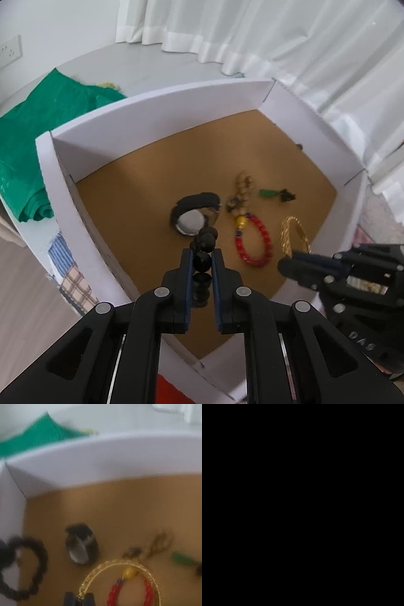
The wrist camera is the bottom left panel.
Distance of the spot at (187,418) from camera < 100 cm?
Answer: Yes.
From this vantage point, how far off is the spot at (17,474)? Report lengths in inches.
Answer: 12.0 in.
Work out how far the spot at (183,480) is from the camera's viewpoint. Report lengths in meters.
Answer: 0.347 m.
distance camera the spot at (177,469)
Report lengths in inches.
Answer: 13.8 in.
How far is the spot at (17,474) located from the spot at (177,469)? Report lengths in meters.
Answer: 0.304 m.
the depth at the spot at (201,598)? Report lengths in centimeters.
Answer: 19.9 cm.
